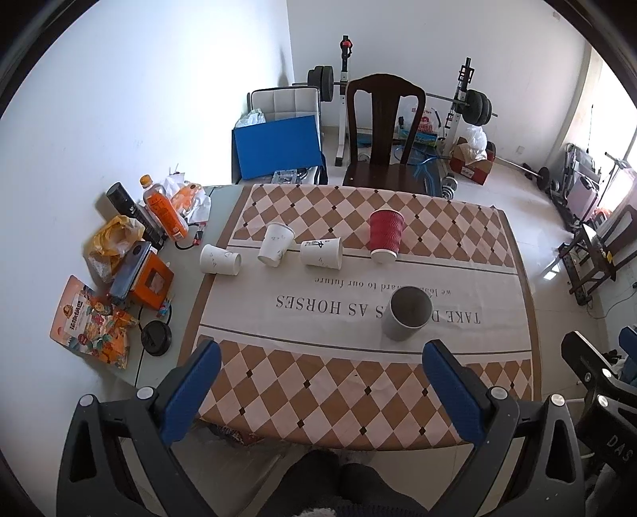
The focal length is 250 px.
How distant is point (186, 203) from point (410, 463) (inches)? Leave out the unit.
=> 56.2
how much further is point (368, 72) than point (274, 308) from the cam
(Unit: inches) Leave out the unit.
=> 43.9
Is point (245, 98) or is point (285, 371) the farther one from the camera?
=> point (245, 98)
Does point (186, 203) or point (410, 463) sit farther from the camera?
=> point (410, 463)
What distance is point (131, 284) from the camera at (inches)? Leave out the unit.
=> 17.4
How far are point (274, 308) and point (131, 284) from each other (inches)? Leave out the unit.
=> 13.8
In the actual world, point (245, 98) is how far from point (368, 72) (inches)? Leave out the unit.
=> 51.6
